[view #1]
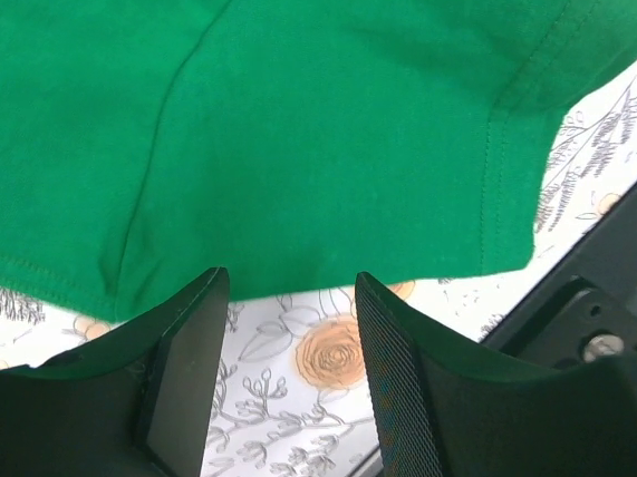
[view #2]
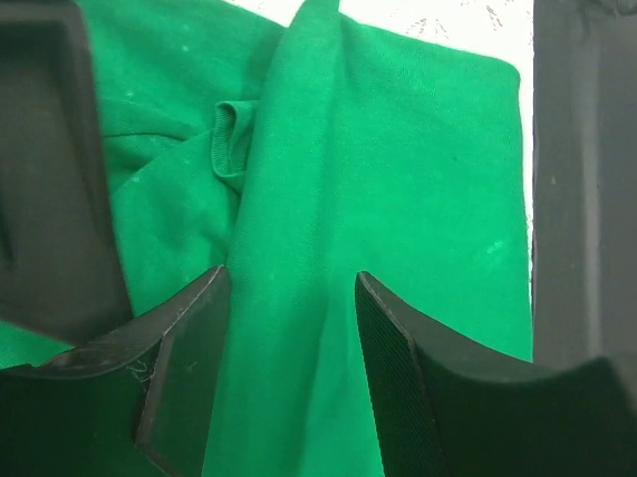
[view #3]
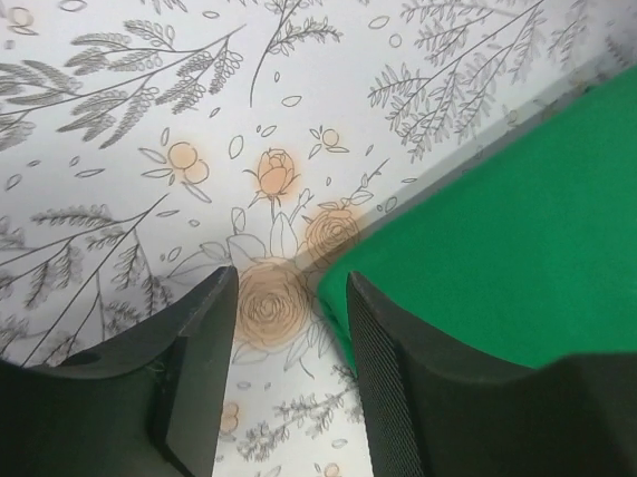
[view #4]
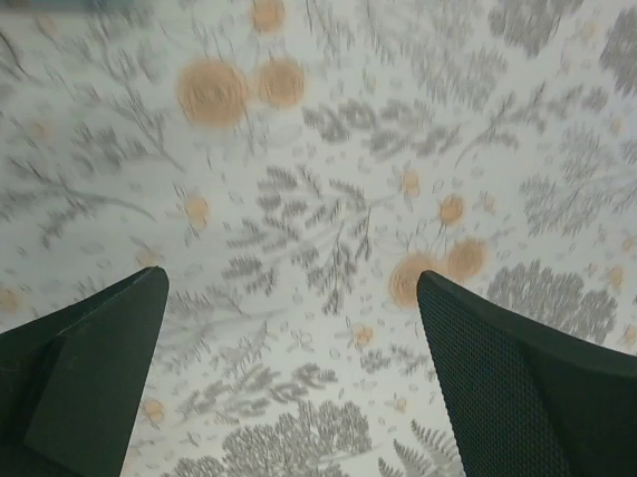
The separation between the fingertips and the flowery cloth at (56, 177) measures 6.4 inches.
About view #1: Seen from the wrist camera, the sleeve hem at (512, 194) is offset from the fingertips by 3.6 inches to the right.
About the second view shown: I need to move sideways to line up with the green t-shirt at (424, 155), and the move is 2.3 inches to the right.
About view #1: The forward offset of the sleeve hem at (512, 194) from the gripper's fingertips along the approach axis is 1.7 inches.
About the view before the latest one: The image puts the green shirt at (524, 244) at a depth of 8.4 inches.
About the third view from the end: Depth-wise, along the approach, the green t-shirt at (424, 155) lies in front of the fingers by 2.4 inches.
